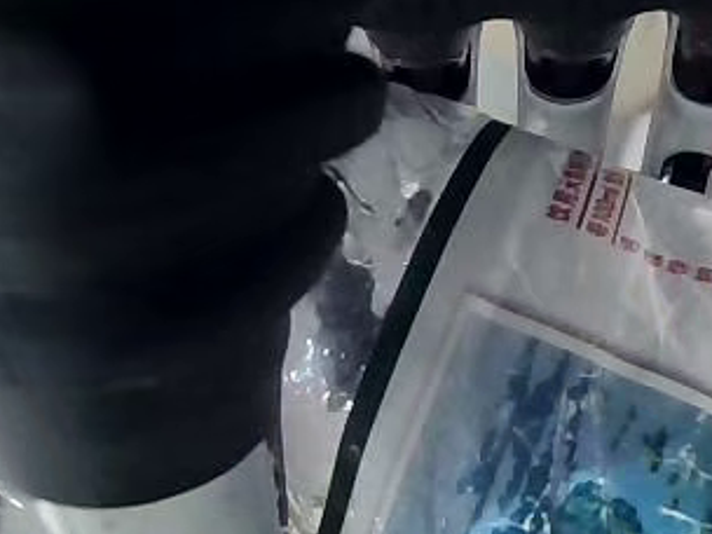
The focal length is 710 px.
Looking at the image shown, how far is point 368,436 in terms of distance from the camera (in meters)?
0.09

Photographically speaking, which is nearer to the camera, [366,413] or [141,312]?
[141,312]

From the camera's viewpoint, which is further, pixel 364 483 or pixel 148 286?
pixel 364 483

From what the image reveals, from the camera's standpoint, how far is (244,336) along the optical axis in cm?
5.9

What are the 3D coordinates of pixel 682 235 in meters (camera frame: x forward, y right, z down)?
(0.089, 0.042, -0.004)

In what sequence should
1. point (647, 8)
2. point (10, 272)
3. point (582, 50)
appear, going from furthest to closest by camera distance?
point (582, 50) > point (647, 8) > point (10, 272)

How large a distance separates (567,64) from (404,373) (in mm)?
66

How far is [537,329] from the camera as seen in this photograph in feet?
0.27

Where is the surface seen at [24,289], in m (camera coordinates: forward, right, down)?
(0.052, -0.022, 0.002)

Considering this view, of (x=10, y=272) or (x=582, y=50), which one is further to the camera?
(x=582, y=50)

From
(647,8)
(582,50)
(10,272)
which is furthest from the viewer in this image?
(582,50)

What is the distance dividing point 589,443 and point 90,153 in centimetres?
6.0

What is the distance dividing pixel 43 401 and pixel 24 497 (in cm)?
1.5

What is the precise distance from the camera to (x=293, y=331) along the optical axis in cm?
9.1

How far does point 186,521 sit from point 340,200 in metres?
0.03

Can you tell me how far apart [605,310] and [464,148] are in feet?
0.09

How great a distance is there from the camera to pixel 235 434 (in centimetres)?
6.5

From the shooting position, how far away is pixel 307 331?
9.0 centimetres

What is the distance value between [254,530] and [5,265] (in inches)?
1.53

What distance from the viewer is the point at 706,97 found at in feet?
0.41

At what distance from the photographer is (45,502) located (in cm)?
6.4

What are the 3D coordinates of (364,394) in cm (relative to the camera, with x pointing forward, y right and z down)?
(8.7, 0.1, 1.6)

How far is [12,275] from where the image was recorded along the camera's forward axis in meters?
0.05
